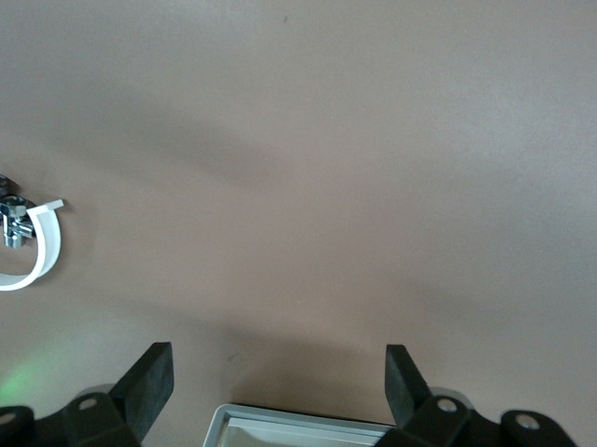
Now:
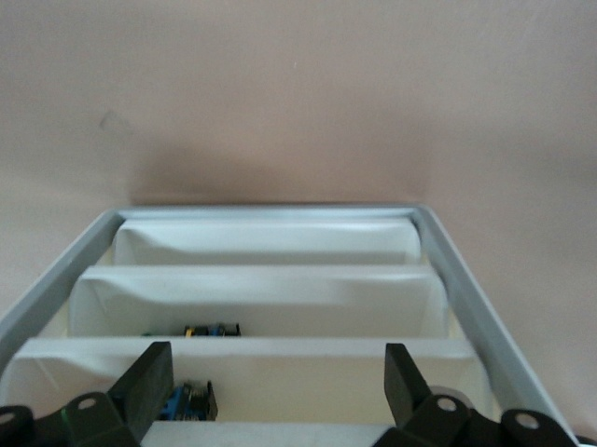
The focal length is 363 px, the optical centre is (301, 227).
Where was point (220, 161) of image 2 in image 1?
[300, 389]
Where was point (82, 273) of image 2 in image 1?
out of view
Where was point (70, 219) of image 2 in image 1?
[188, 402]
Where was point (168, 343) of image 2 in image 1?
on the gripper
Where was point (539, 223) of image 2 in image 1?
out of view
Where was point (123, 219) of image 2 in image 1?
[229, 416]
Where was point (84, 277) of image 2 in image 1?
out of view
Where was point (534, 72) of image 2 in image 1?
[502, 375]
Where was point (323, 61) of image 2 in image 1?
[376, 352]
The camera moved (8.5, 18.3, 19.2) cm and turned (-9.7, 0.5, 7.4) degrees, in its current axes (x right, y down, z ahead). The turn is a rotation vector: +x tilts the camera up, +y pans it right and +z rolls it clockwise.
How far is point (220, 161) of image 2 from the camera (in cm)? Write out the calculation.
Same point in image 1: (300, 389)
Lens distortion: small
Without the rotation = (300, 389) rotated by (9.7, -0.5, -7.4) degrees = (313, 319)
Shift in y = 319 - 161 = 158 px
Pixels from centre = 319 - 227 = 92 px
Depth = (focal length * move down - pixels from centre * move ahead) / shift = (363 * 18.3 - 92 * 19.2) / 158 = (6642.9 - 1766.4) / 158 = 4876.5 / 158 = 30.9 cm
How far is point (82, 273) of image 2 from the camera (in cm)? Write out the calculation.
Same point in image 1: out of view, so can't triangulate
Depth by eye ≈ 26.0 cm
